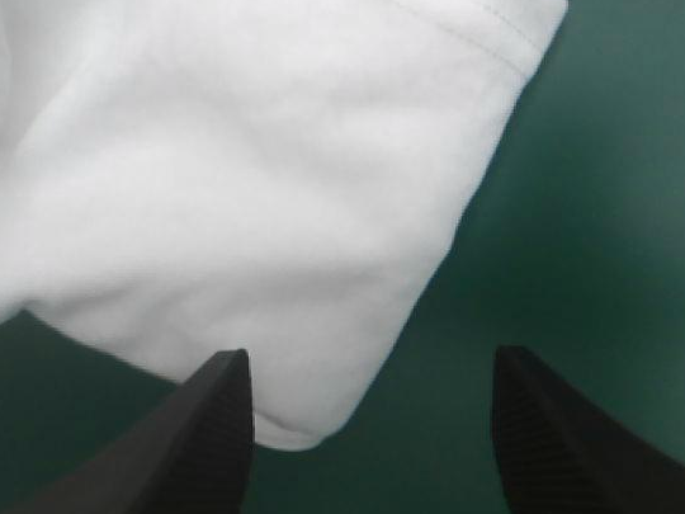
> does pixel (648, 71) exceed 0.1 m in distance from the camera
Yes
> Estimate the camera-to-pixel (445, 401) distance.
Pixel (445, 401) sits about 0.169 m away.
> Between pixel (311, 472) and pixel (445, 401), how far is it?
Roughly 0.046 m.
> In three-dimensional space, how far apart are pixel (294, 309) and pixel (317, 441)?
I'd say 0.038 m.
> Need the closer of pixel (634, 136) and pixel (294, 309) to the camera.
It looks like pixel (634, 136) is nearer.
